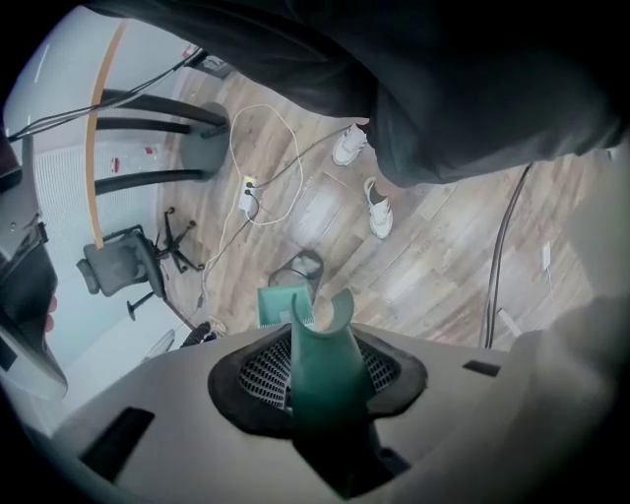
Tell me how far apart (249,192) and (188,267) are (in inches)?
46.85

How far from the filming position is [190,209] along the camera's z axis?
976 mm

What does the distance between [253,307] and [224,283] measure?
0.33 m

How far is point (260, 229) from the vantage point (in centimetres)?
87.8

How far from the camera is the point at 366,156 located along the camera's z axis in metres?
0.60

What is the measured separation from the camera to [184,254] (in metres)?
1.21

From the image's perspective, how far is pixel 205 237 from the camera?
40.77 inches

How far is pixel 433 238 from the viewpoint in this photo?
25.79 inches

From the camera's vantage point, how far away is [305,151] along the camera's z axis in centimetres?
65.6

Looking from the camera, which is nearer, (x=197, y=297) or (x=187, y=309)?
(x=197, y=297)

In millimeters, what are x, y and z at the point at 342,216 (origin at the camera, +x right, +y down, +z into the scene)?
(133, -183, 737)

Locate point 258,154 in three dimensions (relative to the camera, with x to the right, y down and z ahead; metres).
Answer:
(-0.320, -0.546, 0.709)

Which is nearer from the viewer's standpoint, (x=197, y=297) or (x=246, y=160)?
(x=246, y=160)

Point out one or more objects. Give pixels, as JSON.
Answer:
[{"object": "dustpan", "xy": [280, 305]}, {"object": "trash can", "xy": [299, 265]}, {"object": "green handle", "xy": [330, 385]}]

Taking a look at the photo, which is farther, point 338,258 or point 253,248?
point 253,248

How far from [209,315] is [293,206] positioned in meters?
1.75

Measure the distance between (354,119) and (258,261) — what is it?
0.99m

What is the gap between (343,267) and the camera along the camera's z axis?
84.1cm
